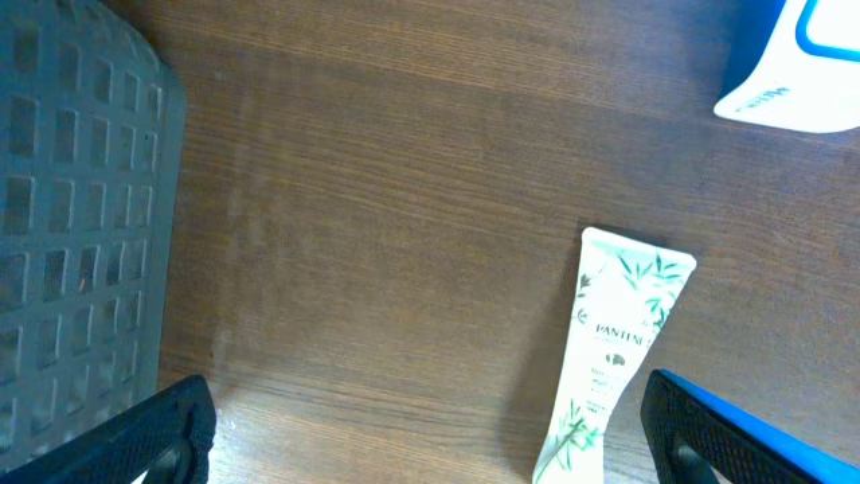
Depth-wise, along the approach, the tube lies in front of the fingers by 18.5 cm.
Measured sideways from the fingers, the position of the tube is 13.8 cm to the right.
